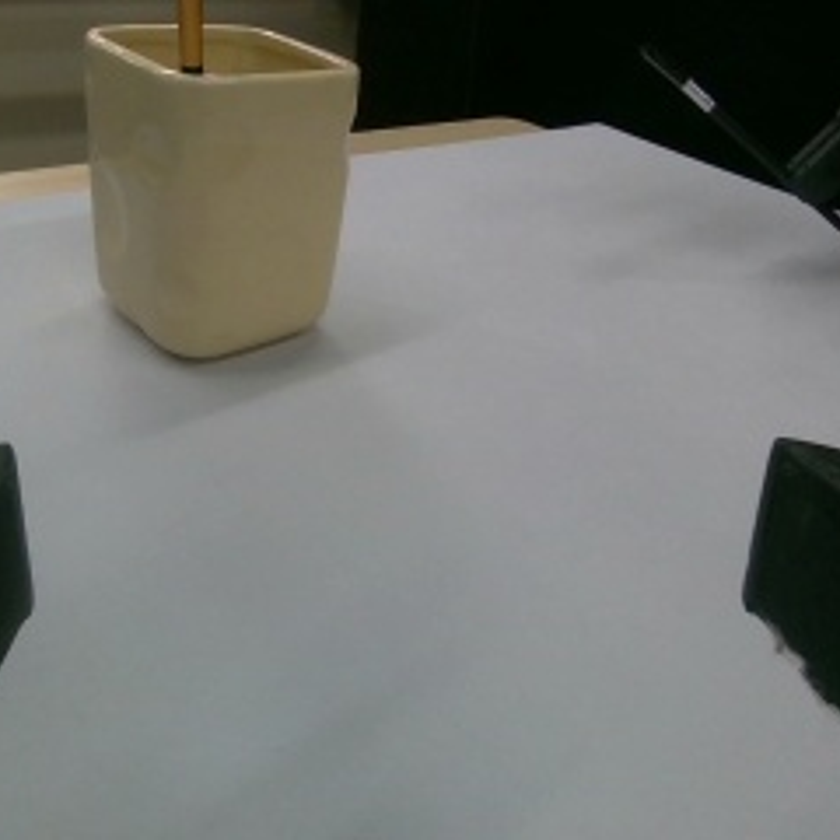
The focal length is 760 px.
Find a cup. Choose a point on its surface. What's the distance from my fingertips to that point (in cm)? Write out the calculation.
Where the fingertips would meet: at (377, 469), depth ≈ 11.4 cm
Cup: at (218, 187), depth ≈ 25.9 cm
Forward = object depth − fingertip depth = 25.9 − 11.4 = 14.5 cm
Right of the fingertips ≈ -4.2 cm
Down from the fingertips ≈ -8.7 cm
Total distance = √(forward² + right² + down²) = √(14.5² + (-4.2)² + (-8.7)²) = 17.4 cm
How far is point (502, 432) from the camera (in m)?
0.293
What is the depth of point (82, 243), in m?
0.386
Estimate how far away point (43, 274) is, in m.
0.355
